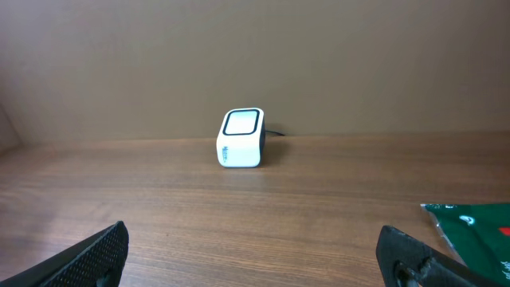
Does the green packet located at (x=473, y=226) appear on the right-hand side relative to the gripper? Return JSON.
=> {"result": true}
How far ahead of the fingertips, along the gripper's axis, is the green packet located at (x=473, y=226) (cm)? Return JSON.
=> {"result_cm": 17.0}
